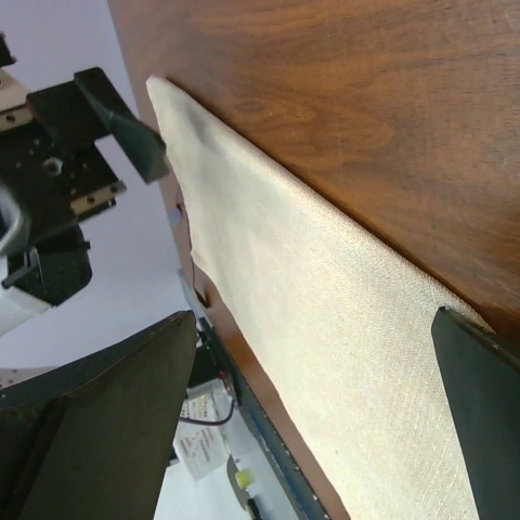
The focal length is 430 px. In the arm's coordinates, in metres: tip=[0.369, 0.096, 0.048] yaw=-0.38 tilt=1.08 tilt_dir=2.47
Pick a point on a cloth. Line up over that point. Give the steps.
Cloth: at (333, 311)
Spot straight below the gripper: (405, 283)
Offset right in the image ≈ -0.055 m
Offset up in the image ≈ -0.057 m
Image right, in the arm's axes = (cos(yaw), sin(yaw)) = (cos(-0.38), sin(-0.38)) = (0.929, -0.371)
Image up, in the arm's axes = (-sin(yaw), cos(yaw)) = (0.371, 0.929)
Move = offset right * image right + offset up * image up = -0.055 * (0.929, -0.371) + (-0.057) * (0.371, 0.929) = (-0.072, -0.033) m
Goal = tip + move = (0.369, 0.096) + (-0.072, -0.033) = (0.297, 0.063) m
Length of the move = sqrt((-0.072)^2 + (-0.033)^2) = 0.079 m
Lined up to begin with (within 0.02 m)? 0.079 >= 0.02, so no
